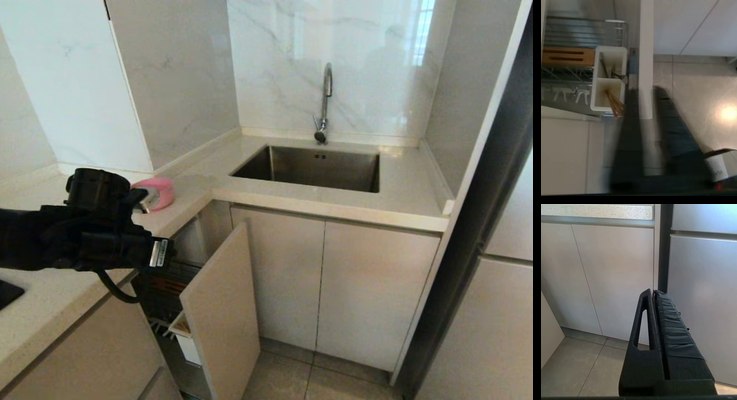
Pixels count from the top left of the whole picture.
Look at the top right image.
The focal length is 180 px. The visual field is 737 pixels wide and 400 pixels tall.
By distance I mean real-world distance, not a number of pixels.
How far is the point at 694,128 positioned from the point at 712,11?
613 mm

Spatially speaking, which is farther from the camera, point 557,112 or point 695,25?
point 695,25

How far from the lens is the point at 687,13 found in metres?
0.594

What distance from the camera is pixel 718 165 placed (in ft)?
2.360

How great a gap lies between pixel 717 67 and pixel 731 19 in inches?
17.08

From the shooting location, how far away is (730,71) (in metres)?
1.039

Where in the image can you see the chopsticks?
(614, 105)

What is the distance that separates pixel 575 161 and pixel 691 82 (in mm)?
779

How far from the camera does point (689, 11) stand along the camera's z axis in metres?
0.581

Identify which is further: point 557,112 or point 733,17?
point 733,17

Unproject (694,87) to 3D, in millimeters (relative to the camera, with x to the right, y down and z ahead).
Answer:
(314, -57, 1016)

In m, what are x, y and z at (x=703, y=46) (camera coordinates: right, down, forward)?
(0.297, -0.241, 0.832)

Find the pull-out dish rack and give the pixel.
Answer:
(585, 32)

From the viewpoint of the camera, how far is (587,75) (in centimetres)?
51.3

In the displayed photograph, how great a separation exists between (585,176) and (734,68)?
3.193ft

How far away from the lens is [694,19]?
62.5cm

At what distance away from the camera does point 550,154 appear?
318 millimetres

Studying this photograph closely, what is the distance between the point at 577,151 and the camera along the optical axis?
0.467 metres

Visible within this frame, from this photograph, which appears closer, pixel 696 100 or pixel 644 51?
pixel 644 51

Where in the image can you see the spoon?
[618, 76]
